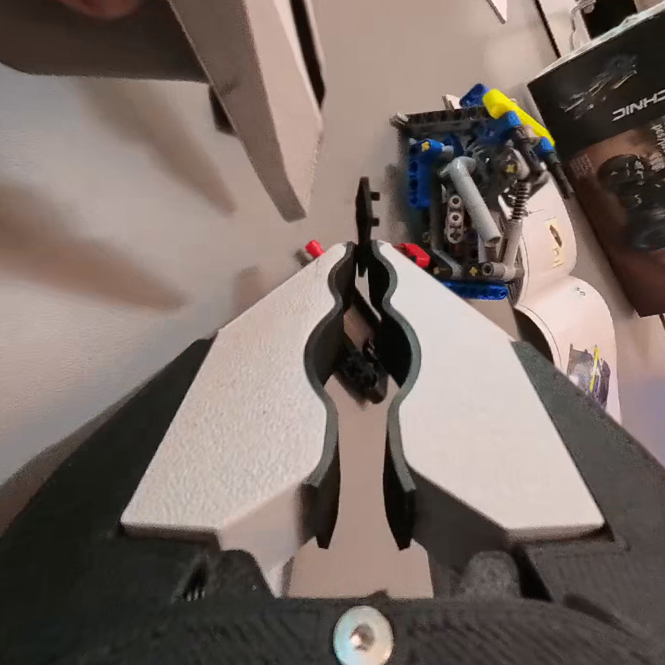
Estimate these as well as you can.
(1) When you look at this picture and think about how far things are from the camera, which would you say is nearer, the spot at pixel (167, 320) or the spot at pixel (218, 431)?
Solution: spot at pixel (218, 431)
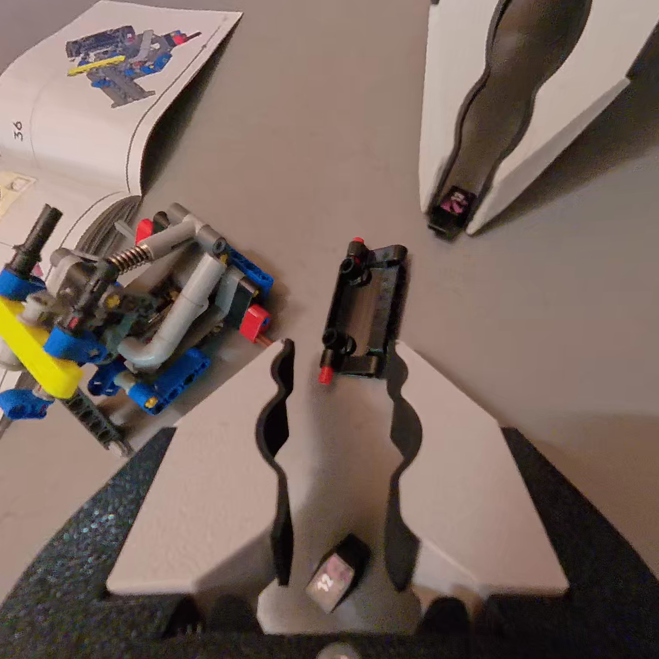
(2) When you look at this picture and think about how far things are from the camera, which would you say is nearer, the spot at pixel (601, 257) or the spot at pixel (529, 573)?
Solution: spot at pixel (529, 573)
